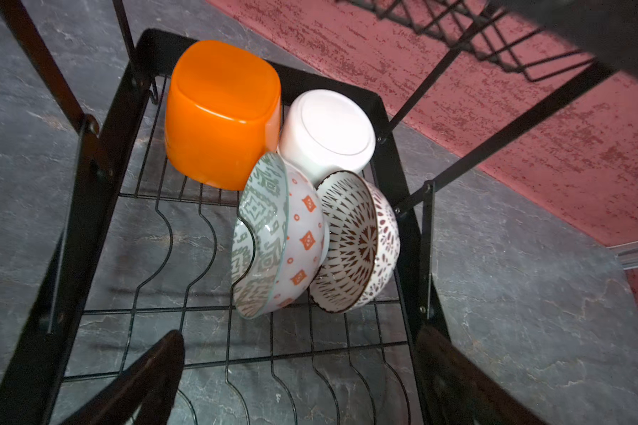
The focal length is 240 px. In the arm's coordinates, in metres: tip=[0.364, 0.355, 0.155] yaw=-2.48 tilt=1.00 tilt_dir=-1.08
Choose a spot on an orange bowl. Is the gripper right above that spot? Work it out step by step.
Orange bowl: at (219, 114)
Where the gripper would land: (253, 347)
Gap right in the picture: about -0.051 m
Gap up in the picture: about 0.145 m
Picture right, in the arm's axes = (cos(yaw), sin(yaw)) = (cos(-2.48), sin(-2.48)) = (-0.789, -0.614)
Picture up, in the arm's axes = (-sin(yaw), cos(yaw)) = (0.614, -0.789)
Move = gap right * picture right + gap up * picture up = -0.051 * (-0.789, -0.614) + 0.145 * (0.614, -0.789) = (0.129, -0.083) m
Target = tip + move = (0.364, 0.355) + (0.129, -0.083) = (0.493, 0.272) m
Distance to move = sqrt(0.129^2 + (-0.083)^2) = 0.153 m
Lined up (within 0.02 m)? 0.153 >= 0.02, so no
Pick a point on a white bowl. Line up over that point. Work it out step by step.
White bowl: at (329, 129)
Where the gripper would land: (253, 347)
Gap right in the picture: about 0.053 m
Gap up in the picture: about 0.184 m
Picture right, in the arm's axes = (cos(yaw), sin(yaw)) = (cos(-2.48), sin(-2.48)) = (-0.789, -0.614)
Picture up, in the arm's axes = (-sin(yaw), cos(yaw)) = (0.614, -0.789)
Move = gap right * picture right + gap up * picture up = 0.053 * (-0.789, -0.614) + 0.184 * (0.614, -0.789) = (0.071, -0.178) m
Target = tip + move = (0.364, 0.355) + (0.071, -0.178) = (0.435, 0.177) m
Distance to move = sqrt(0.071^2 + (-0.178)^2) = 0.192 m
Lined up before the move (within 0.02 m)? 0.192 >= 0.02, so no
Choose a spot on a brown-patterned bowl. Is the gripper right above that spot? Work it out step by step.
Brown-patterned bowl: at (359, 240)
Where the gripper would land: (253, 347)
Gap right in the picture: about 0.093 m
Gap up in the picture: about 0.089 m
Picture right, in the arm's axes = (cos(yaw), sin(yaw)) = (cos(-2.48), sin(-2.48)) = (-0.789, -0.614)
Picture up, in the arm's axes = (-sin(yaw), cos(yaw)) = (0.614, -0.789)
Move = gap right * picture right + gap up * picture up = 0.093 * (-0.789, -0.614) + 0.089 * (0.614, -0.789) = (-0.019, -0.127) m
Target = tip + move = (0.364, 0.355) + (-0.019, -0.127) = (0.345, 0.228) m
Distance to move = sqrt((-0.019)^2 + (-0.127)^2) = 0.128 m
Lined up (within 0.02 m)? 0.128 >= 0.02, so no
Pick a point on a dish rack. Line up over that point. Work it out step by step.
Dish rack: at (104, 166)
Where the gripper would land: (253, 347)
Gap right in the picture: about -0.125 m
Gap up in the picture: about 0.106 m
Picture right, in the arm's axes = (cos(yaw), sin(yaw)) = (cos(-2.48), sin(-2.48)) = (-0.789, -0.614)
Picture up, in the arm's axes = (-sin(yaw), cos(yaw)) = (0.614, -0.789)
Move = gap right * picture right + gap up * picture up = -0.125 * (-0.789, -0.614) + 0.106 * (0.614, -0.789) = (0.164, -0.007) m
Target = tip + move = (0.364, 0.355) + (0.164, -0.007) = (0.528, 0.348) m
Distance to move = sqrt(0.164^2 + (-0.007)^2) = 0.164 m
Lined up before the move (within 0.02 m)? 0.164 >= 0.02, so no
